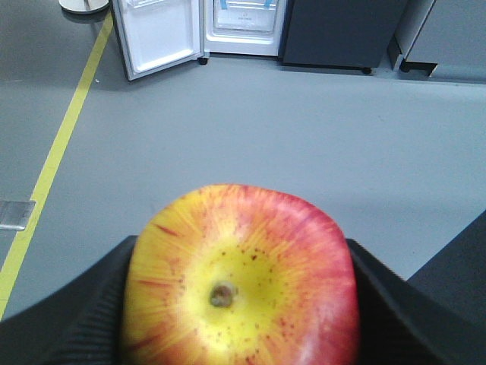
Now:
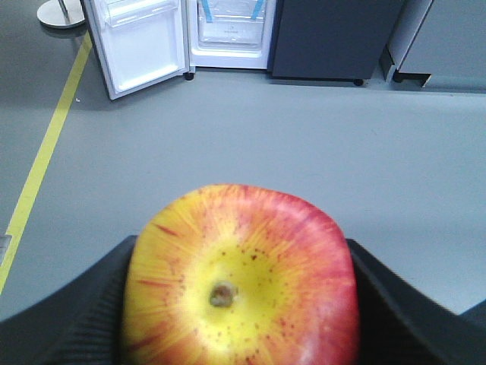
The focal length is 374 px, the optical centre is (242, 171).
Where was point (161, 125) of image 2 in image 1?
[176, 106]
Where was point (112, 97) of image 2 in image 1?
[130, 78]
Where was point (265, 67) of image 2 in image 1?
[276, 54]
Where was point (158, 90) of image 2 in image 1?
[173, 74]
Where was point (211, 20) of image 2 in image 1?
[226, 7]
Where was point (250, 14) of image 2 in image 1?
[264, 2]
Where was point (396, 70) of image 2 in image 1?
[404, 59]
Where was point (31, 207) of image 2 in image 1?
[53, 177]
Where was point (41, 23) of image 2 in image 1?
[62, 9]
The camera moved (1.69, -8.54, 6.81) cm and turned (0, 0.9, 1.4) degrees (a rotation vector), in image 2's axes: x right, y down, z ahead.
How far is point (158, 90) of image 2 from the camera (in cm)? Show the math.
Match in image 1: (173, 74)
Lens distortion: small
Without the rotation = (173, 74) rotated by (0, -0.9, -1.4) degrees = (165, 75)
Parallax in y = 75 - 90 = -15 px
Pixels from centre = 75 - 171 = -96 px
Depth = (focal length · move down - pixels from centre · move ahead) / parallax = (374 · (-8.54) - (-96) · 6.81) / (-15) = (-3193.96 - (-653.76)) / (-15) = -2540.2 / (-15) = 169.3 cm
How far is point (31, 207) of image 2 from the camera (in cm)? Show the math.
Match in image 1: (53, 177)
Lens distortion: small
Without the rotation = (53, 177) rotated by (0, -0.9, -1.4) degrees = (46, 182)
Parallax in y = 182 - 207 = -25 px
Pixels from centre = 182 - 171 = 11 px
Depth = (focal length · move down - pixels from centre · move ahead) / parallax = (374 · (-8.54) - 11 · 6.81) / (-25) = (-3193.96 - 74.91) / (-25) = -3268.87 / (-25) = 130.8 cm
